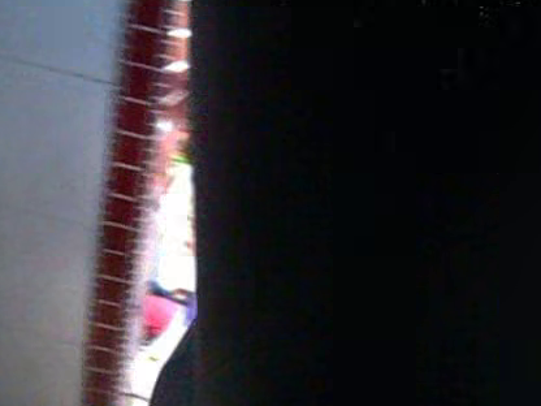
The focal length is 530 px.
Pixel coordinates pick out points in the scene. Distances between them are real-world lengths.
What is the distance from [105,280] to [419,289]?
84.0 cm

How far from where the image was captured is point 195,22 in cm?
6.9

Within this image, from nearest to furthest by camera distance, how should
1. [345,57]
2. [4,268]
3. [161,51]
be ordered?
[345,57] < [161,51] < [4,268]

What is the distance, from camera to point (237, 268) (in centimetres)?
7.0

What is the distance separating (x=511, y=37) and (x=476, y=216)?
0.84 inches

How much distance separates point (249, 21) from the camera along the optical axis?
0.215 feet

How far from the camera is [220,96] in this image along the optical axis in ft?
0.223

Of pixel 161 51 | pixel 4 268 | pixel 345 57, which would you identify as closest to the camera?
pixel 345 57

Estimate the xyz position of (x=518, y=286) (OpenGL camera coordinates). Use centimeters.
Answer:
(3.1, -1.1, -6.8)

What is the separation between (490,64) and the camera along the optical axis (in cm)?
6.4

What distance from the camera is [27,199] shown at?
0.818 m

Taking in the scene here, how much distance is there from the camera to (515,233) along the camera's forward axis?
6.7 cm

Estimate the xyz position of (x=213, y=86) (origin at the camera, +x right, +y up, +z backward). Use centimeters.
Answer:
(-0.7, 1.5, -6.8)

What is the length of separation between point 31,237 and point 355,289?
2.851 feet

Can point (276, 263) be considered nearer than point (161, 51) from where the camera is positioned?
Yes

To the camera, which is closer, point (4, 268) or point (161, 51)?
point (161, 51)

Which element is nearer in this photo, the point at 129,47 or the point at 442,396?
the point at 442,396

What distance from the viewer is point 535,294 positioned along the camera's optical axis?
0.068m

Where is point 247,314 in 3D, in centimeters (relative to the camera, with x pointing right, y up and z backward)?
(-0.3, -1.5, -7.0)

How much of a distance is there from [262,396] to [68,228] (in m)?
0.813

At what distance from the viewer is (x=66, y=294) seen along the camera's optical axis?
86.9 centimetres

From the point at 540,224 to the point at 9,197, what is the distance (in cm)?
88.0
